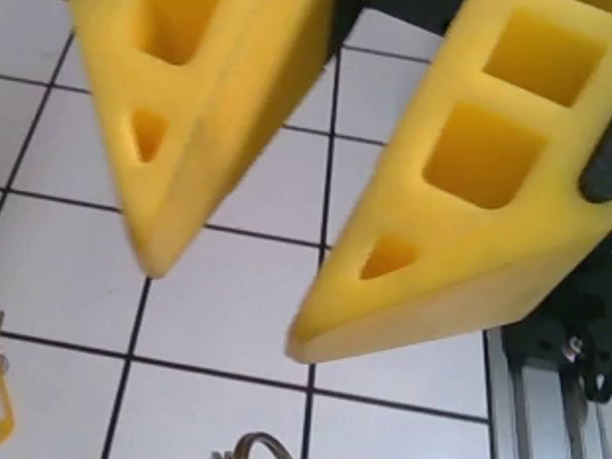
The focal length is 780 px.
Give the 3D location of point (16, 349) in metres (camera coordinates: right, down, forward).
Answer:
(-0.156, 0.065, 0.404)

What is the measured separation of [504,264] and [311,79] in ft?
0.198

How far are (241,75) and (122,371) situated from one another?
1.103 ft

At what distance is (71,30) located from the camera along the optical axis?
57.2cm

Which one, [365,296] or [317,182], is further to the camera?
[317,182]

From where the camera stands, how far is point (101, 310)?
42.9 centimetres

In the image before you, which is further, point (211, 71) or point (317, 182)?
point (317, 182)

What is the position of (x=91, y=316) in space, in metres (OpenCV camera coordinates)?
(-0.120, 0.049, 0.425)

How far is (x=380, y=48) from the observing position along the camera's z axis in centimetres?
62.4

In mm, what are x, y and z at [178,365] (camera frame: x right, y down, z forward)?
(-70, 74, 418)

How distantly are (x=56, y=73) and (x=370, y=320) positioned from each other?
1.646ft

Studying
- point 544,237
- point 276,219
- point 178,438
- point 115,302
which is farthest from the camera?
point 276,219

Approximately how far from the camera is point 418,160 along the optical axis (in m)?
0.089

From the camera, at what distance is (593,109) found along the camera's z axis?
88 mm

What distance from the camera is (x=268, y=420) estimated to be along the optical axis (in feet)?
1.339

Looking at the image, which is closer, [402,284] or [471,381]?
[402,284]

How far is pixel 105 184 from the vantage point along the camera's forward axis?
1.598ft

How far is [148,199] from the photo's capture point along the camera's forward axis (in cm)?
9.2

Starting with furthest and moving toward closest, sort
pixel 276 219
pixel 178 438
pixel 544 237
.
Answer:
1. pixel 276 219
2. pixel 178 438
3. pixel 544 237

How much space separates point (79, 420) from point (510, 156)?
34.2cm

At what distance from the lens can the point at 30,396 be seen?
389mm

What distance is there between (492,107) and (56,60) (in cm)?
51.4

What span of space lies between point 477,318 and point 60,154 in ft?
1.429
